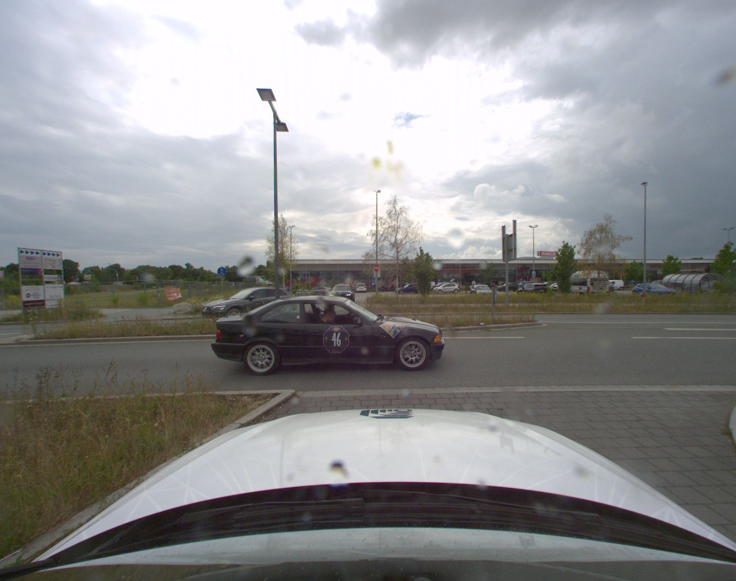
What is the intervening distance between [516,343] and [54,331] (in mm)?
13103

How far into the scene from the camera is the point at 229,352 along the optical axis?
5793 mm

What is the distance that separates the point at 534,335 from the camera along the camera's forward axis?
29.9 ft

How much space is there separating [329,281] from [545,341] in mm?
62411

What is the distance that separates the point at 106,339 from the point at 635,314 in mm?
21103

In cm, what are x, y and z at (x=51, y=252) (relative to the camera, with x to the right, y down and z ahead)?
(-1634, -193, 1729)

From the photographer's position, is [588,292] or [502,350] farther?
[588,292]

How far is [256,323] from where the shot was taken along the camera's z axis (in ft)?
19.2

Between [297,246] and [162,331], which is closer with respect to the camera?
[162,331]

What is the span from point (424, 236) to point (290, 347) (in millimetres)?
20095

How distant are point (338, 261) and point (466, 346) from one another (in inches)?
2284

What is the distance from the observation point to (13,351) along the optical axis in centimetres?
835

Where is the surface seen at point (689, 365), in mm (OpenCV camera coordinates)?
(6112, 1401, 5817)

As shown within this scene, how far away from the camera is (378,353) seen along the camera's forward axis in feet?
19.1

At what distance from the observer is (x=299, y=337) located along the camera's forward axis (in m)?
5.74

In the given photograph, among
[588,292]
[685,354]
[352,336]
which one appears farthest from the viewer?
[588,292]

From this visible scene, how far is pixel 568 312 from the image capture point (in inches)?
607

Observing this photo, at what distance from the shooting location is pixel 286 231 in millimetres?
25165

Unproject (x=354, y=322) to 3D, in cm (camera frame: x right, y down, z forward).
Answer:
(-24, 58, 593)

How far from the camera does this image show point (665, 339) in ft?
26.8

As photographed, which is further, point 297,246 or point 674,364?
point 297,246

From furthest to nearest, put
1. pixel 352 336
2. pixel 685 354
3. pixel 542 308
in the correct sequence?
pixel 542 308
pixel 685 354
pixel 352 336

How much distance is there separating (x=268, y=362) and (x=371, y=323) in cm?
196
